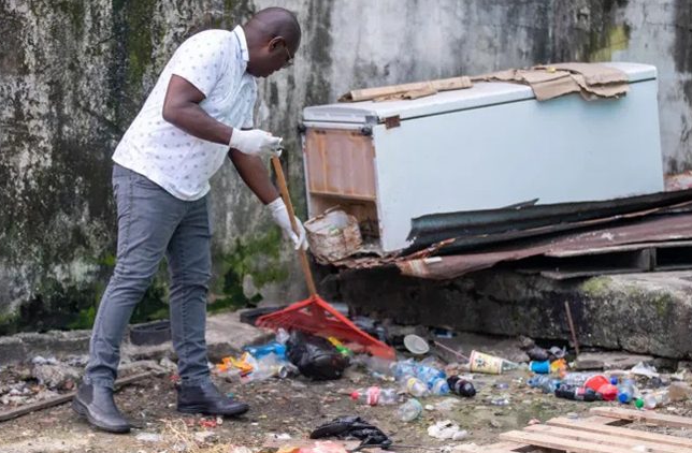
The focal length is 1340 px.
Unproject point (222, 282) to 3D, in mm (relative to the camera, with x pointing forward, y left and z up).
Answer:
(7518, 690, -316)

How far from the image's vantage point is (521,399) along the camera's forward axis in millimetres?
6483

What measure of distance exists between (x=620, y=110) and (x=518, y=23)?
0.96 metres

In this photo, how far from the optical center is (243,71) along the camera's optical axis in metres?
5.88

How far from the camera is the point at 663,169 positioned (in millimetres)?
9227

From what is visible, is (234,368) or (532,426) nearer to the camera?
(532,426)

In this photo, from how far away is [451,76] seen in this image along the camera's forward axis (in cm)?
829

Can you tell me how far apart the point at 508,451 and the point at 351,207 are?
9.85ft

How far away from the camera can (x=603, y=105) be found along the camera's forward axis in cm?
797

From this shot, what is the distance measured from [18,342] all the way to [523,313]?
270 centimetres

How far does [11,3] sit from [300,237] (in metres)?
1.81

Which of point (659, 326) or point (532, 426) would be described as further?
point (659, 326)

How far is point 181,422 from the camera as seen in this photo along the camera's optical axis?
5865 mm

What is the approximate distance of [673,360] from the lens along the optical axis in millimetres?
6876

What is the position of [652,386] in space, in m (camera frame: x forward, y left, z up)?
(6.59, -1.50, -0.78)

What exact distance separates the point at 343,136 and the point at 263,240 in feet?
2.60

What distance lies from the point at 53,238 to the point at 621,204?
10.7 feet

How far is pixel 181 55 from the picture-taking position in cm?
570

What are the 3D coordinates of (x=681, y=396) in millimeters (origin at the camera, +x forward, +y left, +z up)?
(6303, -1567, -795)

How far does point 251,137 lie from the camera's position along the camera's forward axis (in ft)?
18.6
